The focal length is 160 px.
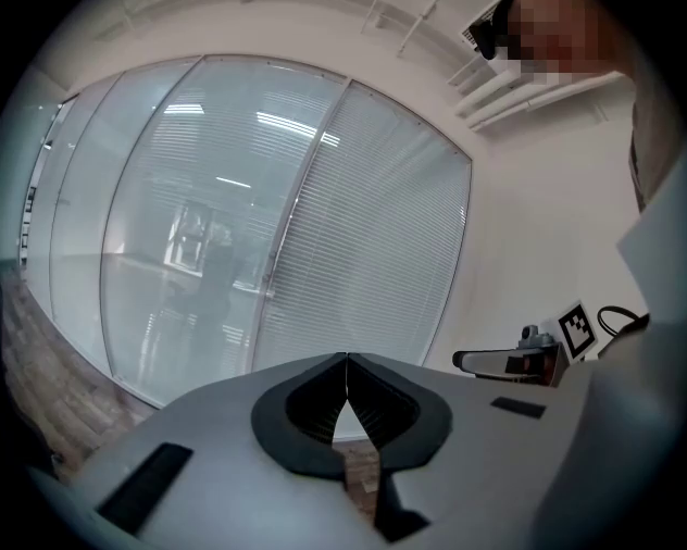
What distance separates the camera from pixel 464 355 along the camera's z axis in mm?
157

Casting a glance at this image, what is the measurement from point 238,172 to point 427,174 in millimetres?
1074

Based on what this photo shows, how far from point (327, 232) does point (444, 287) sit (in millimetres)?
848

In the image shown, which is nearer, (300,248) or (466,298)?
(300,248)

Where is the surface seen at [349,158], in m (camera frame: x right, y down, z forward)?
(0.031, -0.617, 0.756)

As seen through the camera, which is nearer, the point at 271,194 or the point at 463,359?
the point at 463,359

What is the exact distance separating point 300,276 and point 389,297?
0.501m

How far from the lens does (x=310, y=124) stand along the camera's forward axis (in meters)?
0.659

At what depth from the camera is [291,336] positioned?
77.9 cm

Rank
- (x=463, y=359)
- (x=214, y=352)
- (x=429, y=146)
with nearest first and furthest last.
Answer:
(x=463, y=359) < (x=214, y=352) < (x=429, y=146)

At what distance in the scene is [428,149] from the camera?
34.25 inches

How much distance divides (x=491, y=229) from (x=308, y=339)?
157.6 centimetres

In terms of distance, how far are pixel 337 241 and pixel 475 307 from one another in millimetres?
1139

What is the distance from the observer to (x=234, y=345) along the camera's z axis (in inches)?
26.97

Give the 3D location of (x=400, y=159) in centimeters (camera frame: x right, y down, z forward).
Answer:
(33.9, -69.1, 82.8)

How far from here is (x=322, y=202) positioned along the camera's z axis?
755 millimetres

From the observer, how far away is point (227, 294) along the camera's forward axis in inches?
25.95

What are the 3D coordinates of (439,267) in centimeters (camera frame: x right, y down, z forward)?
(62.9, -4.6, 98.2)

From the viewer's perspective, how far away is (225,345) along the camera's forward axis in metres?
0.673

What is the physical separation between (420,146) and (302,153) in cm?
76.7

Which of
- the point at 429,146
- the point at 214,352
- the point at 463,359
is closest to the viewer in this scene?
the point at 463,359

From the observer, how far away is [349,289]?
839mm

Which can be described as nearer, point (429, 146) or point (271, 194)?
point (271, 194)
